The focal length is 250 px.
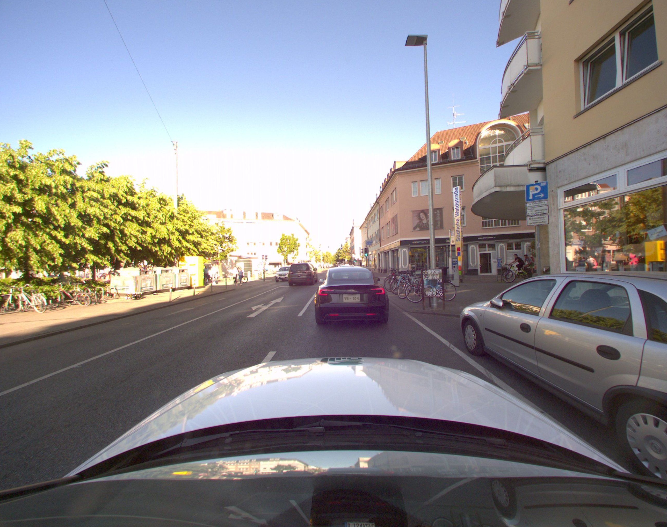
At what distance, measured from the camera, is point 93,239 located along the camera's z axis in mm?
12622

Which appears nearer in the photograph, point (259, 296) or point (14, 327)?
point (14, 327)

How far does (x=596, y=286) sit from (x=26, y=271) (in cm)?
1782

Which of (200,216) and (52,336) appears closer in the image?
(52,336)

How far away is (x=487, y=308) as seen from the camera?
144 inches

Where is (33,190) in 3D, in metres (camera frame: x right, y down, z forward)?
(-12.37, -2.97, 10.55)

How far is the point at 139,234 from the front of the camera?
14022mm

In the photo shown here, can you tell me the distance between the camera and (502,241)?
2307 cm

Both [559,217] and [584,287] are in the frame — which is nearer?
[584,287]

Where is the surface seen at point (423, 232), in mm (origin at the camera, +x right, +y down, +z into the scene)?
(9283, -3135, 25701)

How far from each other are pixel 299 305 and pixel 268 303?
1.65m

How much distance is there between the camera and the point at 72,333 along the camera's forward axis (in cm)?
695

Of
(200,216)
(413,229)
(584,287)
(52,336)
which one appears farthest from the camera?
(413,229)

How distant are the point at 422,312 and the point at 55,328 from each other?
10641 mm

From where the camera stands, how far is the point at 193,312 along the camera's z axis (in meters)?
9.12

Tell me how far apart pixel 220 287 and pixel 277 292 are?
866cm

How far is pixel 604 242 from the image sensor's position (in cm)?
668

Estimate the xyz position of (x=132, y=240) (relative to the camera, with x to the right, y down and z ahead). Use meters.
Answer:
(-11.48, -1.31, 14.52)

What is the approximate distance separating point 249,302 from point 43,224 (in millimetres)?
9104

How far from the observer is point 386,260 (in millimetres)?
36440

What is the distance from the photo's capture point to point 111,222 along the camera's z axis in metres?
13.0

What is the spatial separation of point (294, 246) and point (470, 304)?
4899 cm

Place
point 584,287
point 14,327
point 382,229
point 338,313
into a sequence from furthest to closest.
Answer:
point 382,229, point 14,327, point 338,313, point 584,287
